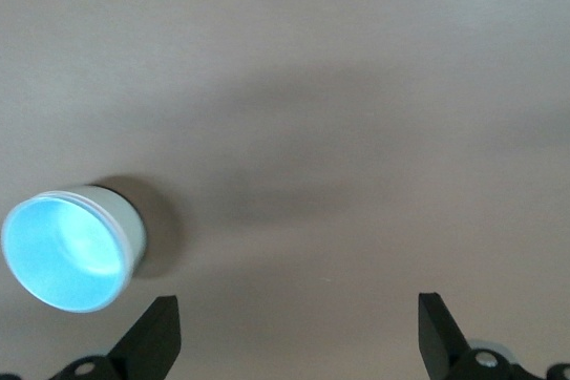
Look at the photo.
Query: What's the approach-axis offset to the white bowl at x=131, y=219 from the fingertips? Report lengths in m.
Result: 0.228 meters
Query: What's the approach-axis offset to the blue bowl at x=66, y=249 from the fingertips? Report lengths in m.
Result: 0.230 meters
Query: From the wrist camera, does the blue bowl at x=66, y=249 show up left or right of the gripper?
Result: left
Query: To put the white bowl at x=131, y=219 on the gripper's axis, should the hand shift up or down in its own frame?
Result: down
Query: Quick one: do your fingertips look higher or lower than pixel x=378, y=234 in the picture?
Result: lower
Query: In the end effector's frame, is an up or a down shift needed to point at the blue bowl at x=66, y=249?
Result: down
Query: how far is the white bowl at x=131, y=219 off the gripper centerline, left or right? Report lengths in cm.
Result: left by 17.5 centimeters
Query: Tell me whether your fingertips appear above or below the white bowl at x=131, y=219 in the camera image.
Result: below
